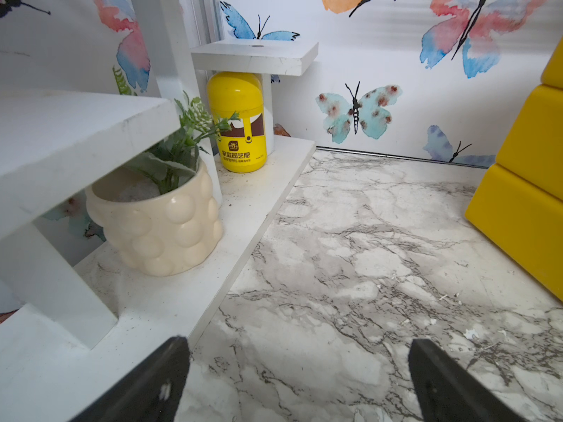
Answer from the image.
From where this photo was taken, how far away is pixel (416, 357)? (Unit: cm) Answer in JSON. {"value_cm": 8.2}
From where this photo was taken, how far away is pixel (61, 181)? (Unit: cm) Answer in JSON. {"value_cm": 10.7}
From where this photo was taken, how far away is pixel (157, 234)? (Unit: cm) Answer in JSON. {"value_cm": 20.5}
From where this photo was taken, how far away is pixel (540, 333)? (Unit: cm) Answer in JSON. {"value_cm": 18.6}
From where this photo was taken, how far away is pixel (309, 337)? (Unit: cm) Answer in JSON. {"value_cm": 19.8}
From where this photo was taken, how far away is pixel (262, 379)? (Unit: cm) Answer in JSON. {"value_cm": 17.8}
